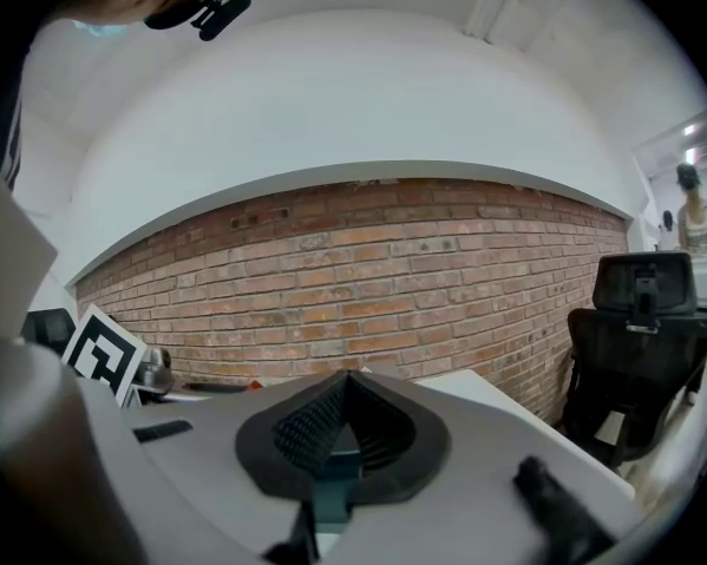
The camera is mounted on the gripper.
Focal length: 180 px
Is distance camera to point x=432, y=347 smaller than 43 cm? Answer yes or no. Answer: No.
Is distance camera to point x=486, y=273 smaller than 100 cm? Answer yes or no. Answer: Yes.
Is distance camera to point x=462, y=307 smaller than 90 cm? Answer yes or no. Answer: Yes.
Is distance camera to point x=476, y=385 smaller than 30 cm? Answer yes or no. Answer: No.
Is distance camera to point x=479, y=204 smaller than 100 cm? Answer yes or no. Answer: Yes.
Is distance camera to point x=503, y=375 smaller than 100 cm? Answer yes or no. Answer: Yes.
